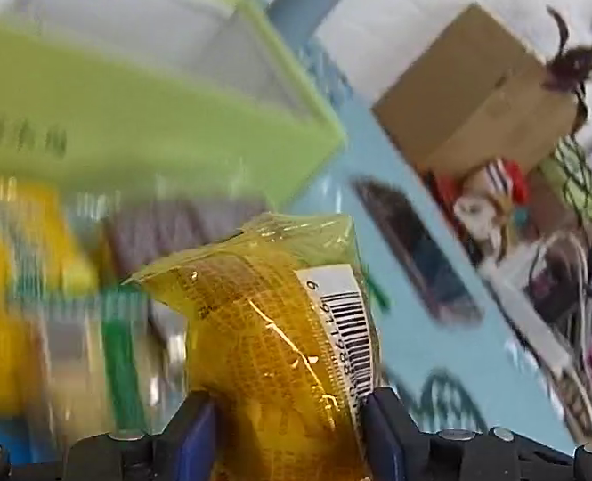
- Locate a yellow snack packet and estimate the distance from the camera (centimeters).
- (283, 370), 13.7 cm
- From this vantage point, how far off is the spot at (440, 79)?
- Depth: 101.3 cm.
